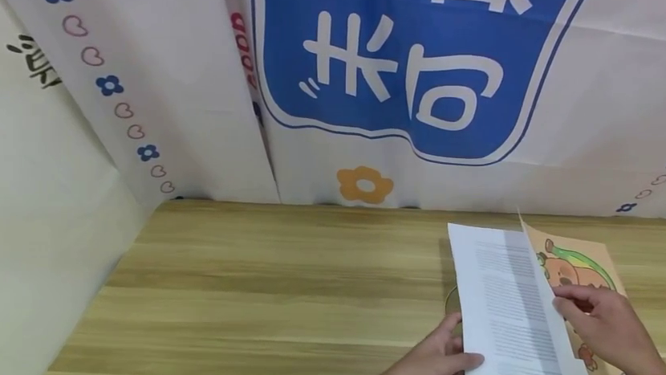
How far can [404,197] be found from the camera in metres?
0.721

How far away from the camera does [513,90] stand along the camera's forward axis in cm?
49.2

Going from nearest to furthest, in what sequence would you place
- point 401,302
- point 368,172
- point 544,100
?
1. point 544,100
2. point 401,302
3. point 368,172

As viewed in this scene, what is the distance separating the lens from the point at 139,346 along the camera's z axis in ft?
1.820

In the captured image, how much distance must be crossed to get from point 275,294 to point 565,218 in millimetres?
542

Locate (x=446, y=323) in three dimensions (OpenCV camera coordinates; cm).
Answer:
(14.1, 19.0, 45.7)

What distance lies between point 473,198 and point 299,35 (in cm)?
40.3

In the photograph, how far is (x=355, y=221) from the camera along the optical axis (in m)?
0.714

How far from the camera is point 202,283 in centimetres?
62.4

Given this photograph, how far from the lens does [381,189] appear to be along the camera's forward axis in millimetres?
697

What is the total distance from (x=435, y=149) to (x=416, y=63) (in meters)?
0.161

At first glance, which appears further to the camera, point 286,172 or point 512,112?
point 286,172

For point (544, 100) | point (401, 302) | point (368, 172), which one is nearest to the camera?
point (544, 100)

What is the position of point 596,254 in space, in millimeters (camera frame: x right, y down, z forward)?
(447, 125, 592)

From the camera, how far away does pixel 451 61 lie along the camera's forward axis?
18.44 inches

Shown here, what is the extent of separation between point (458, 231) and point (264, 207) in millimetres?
368

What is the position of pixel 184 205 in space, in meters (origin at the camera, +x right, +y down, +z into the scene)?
(-0.277, 0.040, 0.783)

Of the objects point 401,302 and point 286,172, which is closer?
point 401,302

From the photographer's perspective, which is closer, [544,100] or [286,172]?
[544,100]

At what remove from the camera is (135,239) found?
71.8 cm

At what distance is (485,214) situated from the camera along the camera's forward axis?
2.314ft

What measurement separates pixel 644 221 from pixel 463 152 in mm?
428

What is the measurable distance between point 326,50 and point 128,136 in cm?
37.2
